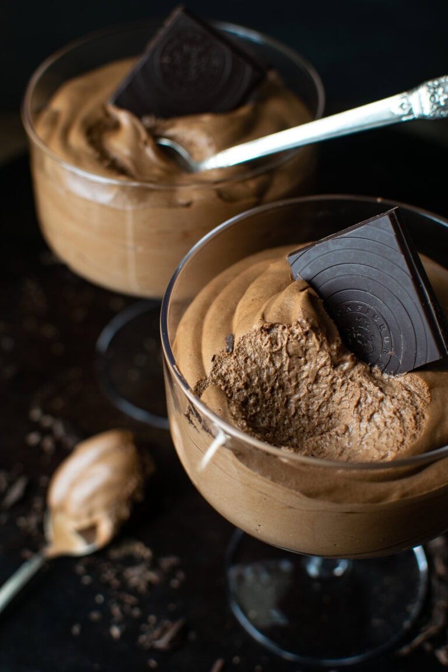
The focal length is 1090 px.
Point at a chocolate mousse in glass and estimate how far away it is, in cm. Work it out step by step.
Pixel: (137, 175)
Opposite edges: (46, 238), (301, 57)
Span in pixels = √((301 − 46)² + (238 − 57)²) = 313 px
Actual span ≈ 10.0 cm
Distance from the camera = focal length × actual span / span in pixels = 1090 × 10.0 / 313 = 34.8 cm
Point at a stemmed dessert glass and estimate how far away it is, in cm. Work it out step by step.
Pixel: (146, 212)
Opposite edges: (102, 386), (213, 23)
Span in pixels = √((213 − 102)² + (386 − 23)²) = 380 px
Actual span ≈ 12.2 cm
Distance from the camera = focal length × actual span / span in pixels = 1090 × 12.2 / 380 = 35.0 cm
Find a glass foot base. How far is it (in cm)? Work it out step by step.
Pixel: (324, 601)
Opposite edges: (228, 592), (420, 609)
Span in pixels = √((420 − 228)² + (609 − 592)²) = 193 px
Actual span ≈ 6.1 cm
Distance from the camera = focal length × actual span / span in pixels = 1090 × 6.1 / 193 = 34.5 cm
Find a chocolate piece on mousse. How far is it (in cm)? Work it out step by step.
Pixel: (188, 72)
Opposite edges: (114, 93), (256, 60)
Span in pixels = √((256 − 114)² + (93 − 60)²) = 146 px
Actual span ≈ 4.8 cm
Distance from the camera = focal length × actual span / span in pixels = 1090 × 4.8 / 146 = 35.8 cm
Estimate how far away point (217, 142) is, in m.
0.347
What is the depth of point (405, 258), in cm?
28.2
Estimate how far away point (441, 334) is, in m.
0.281
